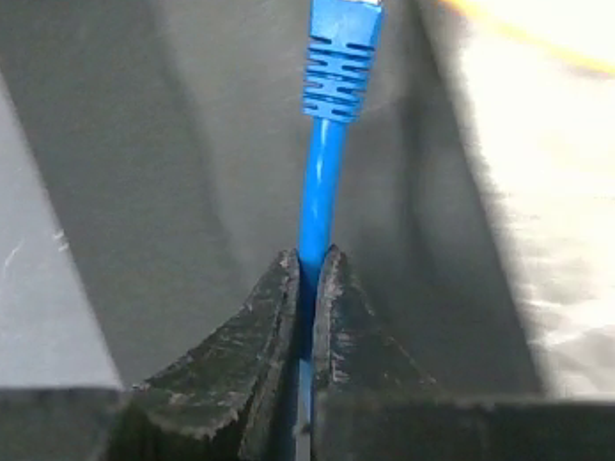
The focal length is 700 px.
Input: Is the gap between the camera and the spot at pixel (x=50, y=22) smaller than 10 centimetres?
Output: No
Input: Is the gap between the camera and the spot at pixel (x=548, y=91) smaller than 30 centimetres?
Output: Yes
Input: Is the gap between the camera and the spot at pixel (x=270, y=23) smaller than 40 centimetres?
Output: Yes
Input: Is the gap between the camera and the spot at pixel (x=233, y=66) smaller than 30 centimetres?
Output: Yes
